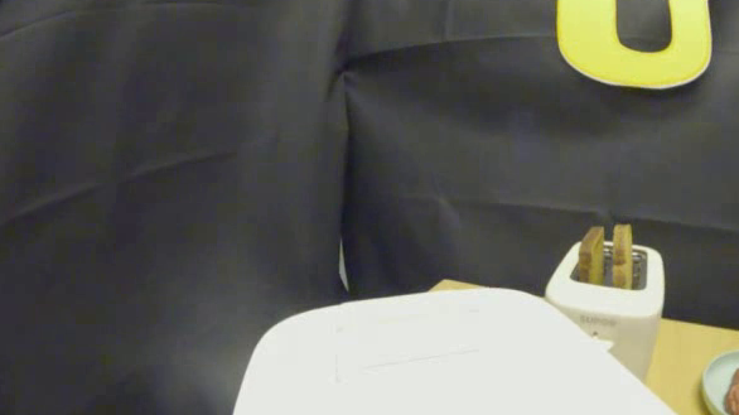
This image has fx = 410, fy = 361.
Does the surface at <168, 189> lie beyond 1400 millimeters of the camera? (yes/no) No.
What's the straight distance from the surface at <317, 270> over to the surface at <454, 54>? Estimated: 666 millimeters.
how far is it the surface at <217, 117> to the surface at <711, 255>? Around 1037 millimeters, point to point.
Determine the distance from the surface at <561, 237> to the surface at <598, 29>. 512 millimeters or so.
